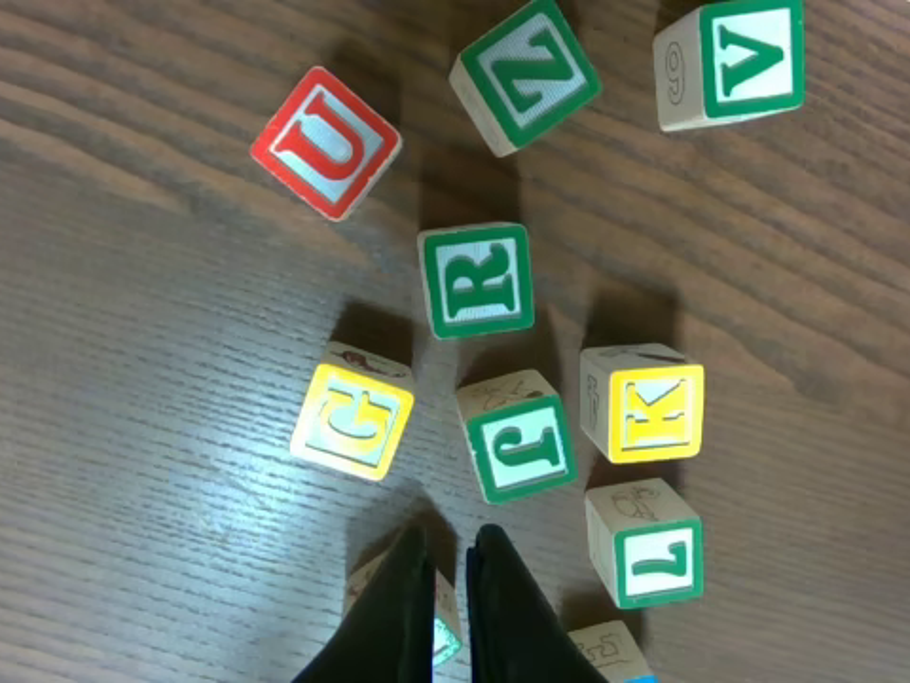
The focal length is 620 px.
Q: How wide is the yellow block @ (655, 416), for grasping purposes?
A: about 3.0 cm
